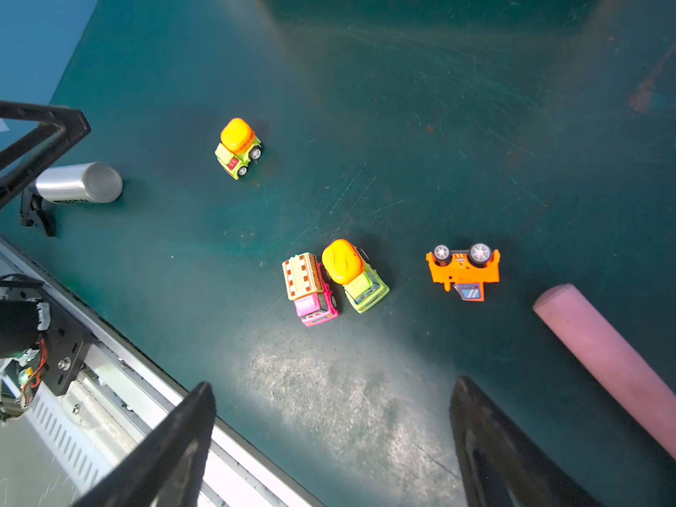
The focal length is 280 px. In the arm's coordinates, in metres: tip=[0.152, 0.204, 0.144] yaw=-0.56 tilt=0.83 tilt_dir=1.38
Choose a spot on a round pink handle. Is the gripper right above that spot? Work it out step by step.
Round pink handle: pixel (628, 381)
Going straight down, the gripper lands at: (387, 354)
Offset right in the image ≈ 0.128 m
Offset up in the image ≈ -0.006 m
Image right, in the arm's axes = (cos(yaw), sin(yaw)) = (cos(-0.56), sin(-0.56)) = (0.847, -0.531)
Image up, in the arm's axes = (-sin(yaw), cos(yaw)) = (0.531, 0.847)
Move = offset right · image right + offset up · image up = 0.128 · (0.847, -0.531) + (-0.006) · (0.531, 0.847) = (0.105, -0.073) m
New position = tip + move = (0.152, 0.204) + (0.105, -0.073) = (0.257, 0.131) m
Length of the move = √(0.105² + (-0.073)²) = 0.128 m
Lined up (within 0.02 m)? 0.128 ≥ 0.02, so no
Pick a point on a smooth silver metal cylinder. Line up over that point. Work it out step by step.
Smooth silver metal cylinder: pixel (79, 182)
Going straight down, the gripper lands at: (387, 354)
Offset right in the image ≈ -0.346 m
Offset up in the image ≈ 0.172 m
Image right, in the arm's axes = (cos(yaw), sin(yaw)) = (cos(-0.56), sin(-0.56)) = (0.847, -0.531)
Image up, in the arm's axes = (-sin(yaw), cos(yaw)) = (0.531, 0.847)
Move = offset right · image right + offset up · image up = -0.346 · (0.847, -0.531) + 0.172 · (0.531, 0.847) = (-0.202, 0.329) m
New position = tip + move = (0.152, 0.204) + (-0.202, 0.329) = (-0.050, 0.533) m
Length of the move = √((-0.202)² + 0.329²) = 0.386 m
Already lined up (within 0.02 m)? 0.386 ≥ 0.02, so no
